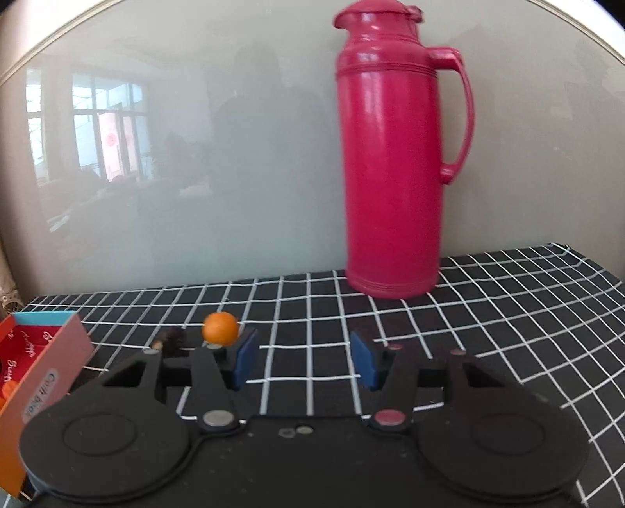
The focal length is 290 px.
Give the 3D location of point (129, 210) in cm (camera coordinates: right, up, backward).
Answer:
(-29.7, 9.3, -42.1)

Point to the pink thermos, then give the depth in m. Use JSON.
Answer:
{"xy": [390, 156], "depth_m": 0.294}

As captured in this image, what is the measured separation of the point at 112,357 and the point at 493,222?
61.8 cm

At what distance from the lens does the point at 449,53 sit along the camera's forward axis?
9.01 inches

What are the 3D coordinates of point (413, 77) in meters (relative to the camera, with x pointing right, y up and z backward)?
(0.116, 0.203, -0.250)

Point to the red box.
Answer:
[58, 351]

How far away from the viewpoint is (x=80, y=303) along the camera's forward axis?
399 mm

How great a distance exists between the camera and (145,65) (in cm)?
32.6

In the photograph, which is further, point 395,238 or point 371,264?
point 371,264

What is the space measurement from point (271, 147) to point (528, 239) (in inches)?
20.06

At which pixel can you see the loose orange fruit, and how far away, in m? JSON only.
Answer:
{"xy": [220, 328], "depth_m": 0.277}

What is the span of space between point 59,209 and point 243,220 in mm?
391

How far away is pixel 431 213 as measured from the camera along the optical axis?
0.319 meters

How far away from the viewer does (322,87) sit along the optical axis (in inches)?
14.13

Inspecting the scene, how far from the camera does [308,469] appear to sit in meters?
0.043

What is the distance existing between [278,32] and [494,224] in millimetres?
477

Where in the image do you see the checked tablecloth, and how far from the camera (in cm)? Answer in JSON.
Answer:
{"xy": [488, 312], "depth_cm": 29.7}

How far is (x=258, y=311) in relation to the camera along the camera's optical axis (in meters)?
0.355

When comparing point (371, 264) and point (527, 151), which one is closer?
point (371, 264)

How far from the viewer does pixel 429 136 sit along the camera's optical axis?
0.922ft

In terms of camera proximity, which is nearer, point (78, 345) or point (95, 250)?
point (78, 345)
